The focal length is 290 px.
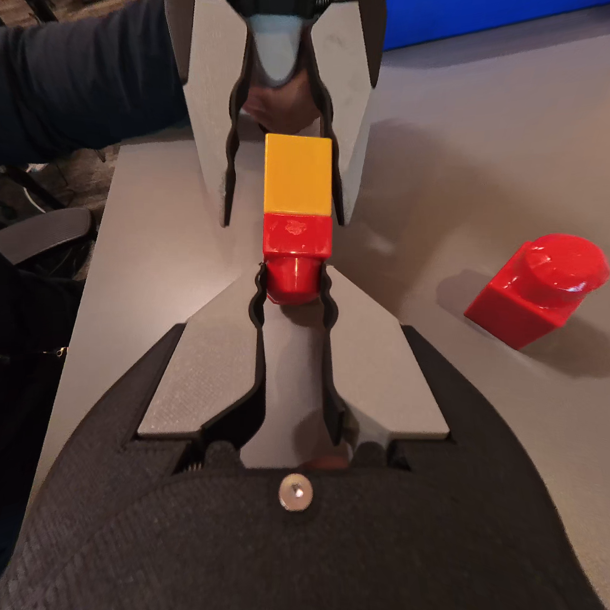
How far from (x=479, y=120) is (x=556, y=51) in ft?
0.35

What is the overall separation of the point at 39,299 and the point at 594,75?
55.5cm

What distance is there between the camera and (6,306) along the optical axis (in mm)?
269

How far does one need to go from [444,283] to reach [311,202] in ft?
0.33

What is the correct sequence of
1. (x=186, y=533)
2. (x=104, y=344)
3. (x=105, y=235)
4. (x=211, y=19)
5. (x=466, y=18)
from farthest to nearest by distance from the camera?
(x=466, y=18)
(x=105, y=235)
(x=104, y=344)
(x=211, y=19)
(x=186, y=533)

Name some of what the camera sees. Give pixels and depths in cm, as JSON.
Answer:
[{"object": "yellow block", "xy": [297, 174], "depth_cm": 13.0}, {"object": "loose red block", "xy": [534, 286], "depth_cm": 12.1}]

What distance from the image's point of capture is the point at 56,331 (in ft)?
1.01

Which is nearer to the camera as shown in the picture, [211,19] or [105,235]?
[211,19]

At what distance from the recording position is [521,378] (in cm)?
15.2

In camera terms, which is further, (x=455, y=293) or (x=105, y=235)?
(x=105, y=235)

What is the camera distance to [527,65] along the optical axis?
0.24 meters

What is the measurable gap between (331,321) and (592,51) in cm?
34.1

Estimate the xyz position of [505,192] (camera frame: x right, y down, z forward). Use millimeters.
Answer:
(135, -78, 197)

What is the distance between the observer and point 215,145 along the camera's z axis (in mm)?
128

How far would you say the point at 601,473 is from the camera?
0.435 feet

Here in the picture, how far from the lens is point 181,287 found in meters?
0.21

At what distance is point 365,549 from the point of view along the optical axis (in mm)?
45

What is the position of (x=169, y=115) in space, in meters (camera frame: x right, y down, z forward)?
(-0.134, -0.189, 0.271)
